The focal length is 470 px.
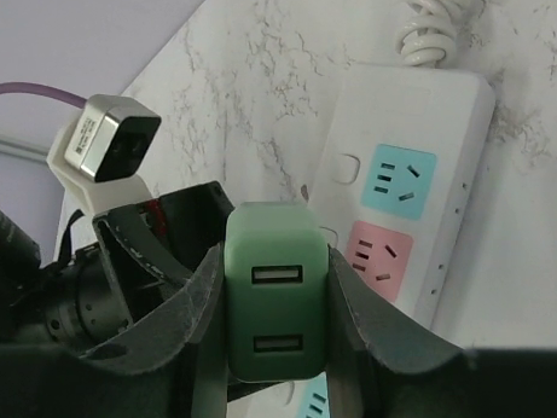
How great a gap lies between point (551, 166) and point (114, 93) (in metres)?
0.718

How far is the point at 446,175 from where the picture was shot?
8.99 inches

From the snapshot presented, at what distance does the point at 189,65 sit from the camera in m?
0.579

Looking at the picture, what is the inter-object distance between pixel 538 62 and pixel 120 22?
1.809 feet

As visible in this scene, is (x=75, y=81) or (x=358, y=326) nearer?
(x=358, y=326)

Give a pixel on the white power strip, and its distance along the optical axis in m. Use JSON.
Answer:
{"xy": [440, 137], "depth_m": 0.233}

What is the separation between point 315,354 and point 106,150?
204 millimetres

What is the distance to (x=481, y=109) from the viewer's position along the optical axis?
0.233 meters

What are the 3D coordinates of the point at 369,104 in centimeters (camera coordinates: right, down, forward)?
(5.3, -6.1, 27.5)

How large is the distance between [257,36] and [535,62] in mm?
289

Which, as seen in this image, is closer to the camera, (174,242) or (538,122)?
(538,122)

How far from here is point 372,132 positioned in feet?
0.875

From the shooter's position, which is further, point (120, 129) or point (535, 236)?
point (120, 129)

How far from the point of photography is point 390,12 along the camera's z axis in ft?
1.052

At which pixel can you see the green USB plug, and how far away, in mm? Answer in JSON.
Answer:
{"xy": [277, 259], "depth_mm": 114}

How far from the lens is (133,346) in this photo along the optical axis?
7.5 centimetres

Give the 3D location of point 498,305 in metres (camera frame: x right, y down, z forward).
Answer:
(0.104, 0.045, 0.222)

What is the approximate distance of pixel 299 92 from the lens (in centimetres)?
38.6

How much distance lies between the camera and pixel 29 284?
0.867 ft
